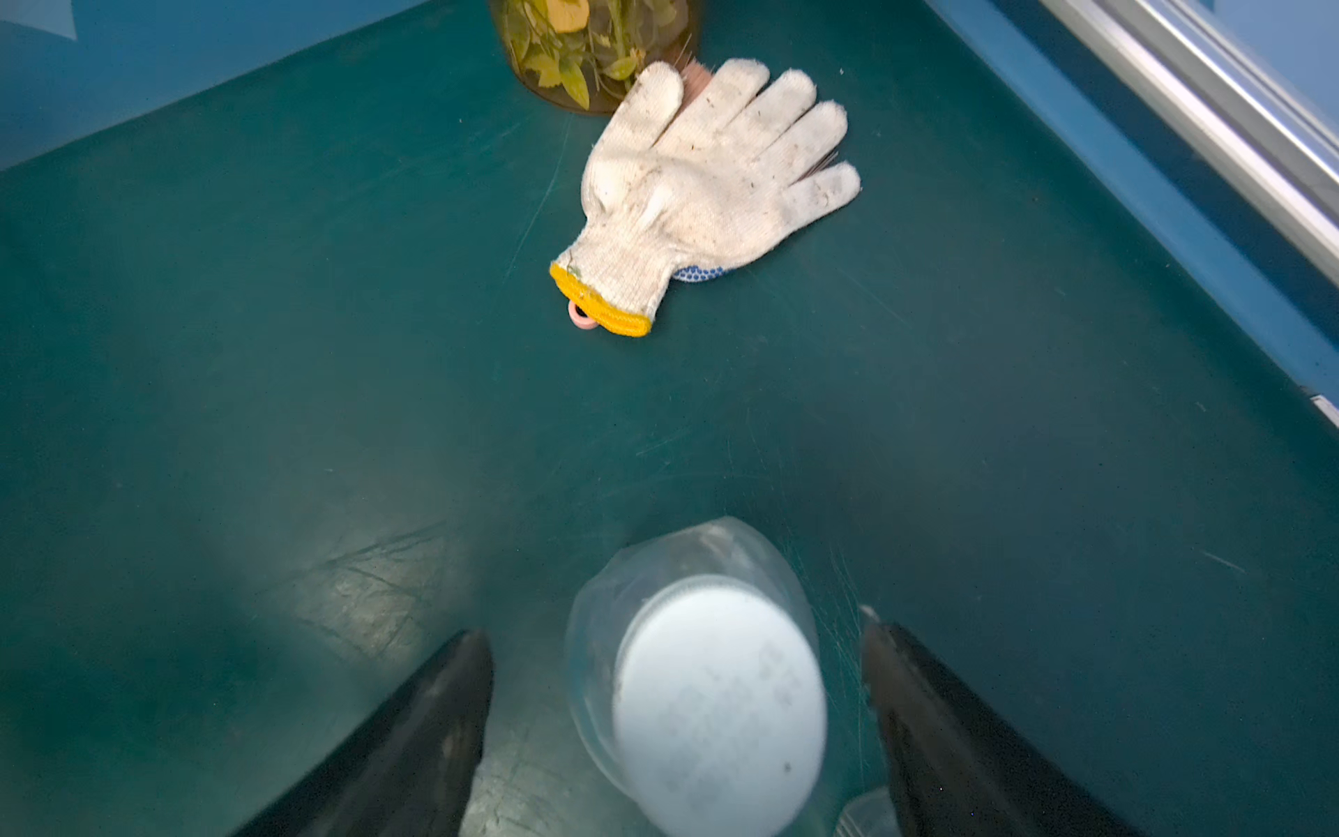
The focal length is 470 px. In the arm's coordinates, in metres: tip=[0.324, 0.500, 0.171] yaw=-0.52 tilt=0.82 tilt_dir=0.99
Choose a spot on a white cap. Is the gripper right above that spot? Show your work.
White cap: pixel (718, 709)
Spot straight below the gripper: (673, 660)
Offset right in the image ≈ 0.007 m
Offset up in the image ≈ -0.006 m
Image right, in the arm's axes = (cos(yaw), sin(yaw)) = (cos(-0.52), sin(-0.52)) = (0.868, -0.497)
Image up, in the arm's axes = (-sin(yaw), cos(yaw)) = (0.497, 0.868)
Move = offset right · image right + offset up · image up = 0.007 · (0.868, -0.497) + (-0.006) · (0.497, 0.868) = (0.003, -0.009) m
Target = tip + move = (0.324, 0.500) + (0.003, -0.009) = (0.327, 0.491) m
Length of the move = √(0.003² + (-0.009)²) = 0.009 m
Lined up (within 0.02 m)? 0.009 < 0.02, so yes
